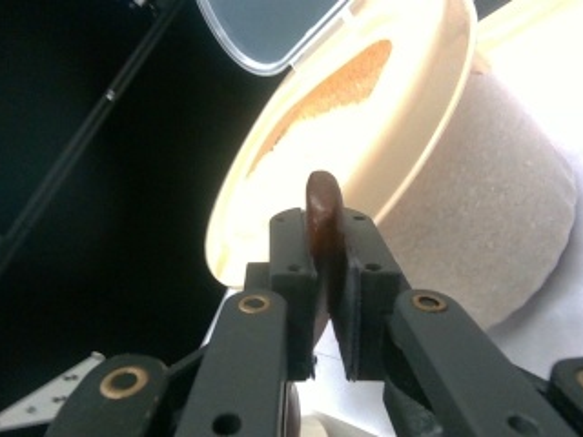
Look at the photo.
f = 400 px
Hey, which is nearer the camera, pixel <64, 319> or pixel <361, 228>?
pixel <361, 228>

Checking: how far is pixel <427, 272> from my camera right now (cm)?
18.1

I need to know: is pixel <81, 93> over 200 centimetres from the camera? Return a boolean.
false

Estimate the distance that separates pixel <81, 93> and pixel <361, 228>. Give it in cm.
129.4

What is the distance between pixel <232, 208> and pixel <108, 255>, measured point to point (cm)?
100.5

how far is it pixel <427, 272> to pixel <13, 374>
Give it in cm.
116.6

From the camera's viewpoint, is pixel <13, 374> closer in than pixel <232, 208>? Return a boolean.
false

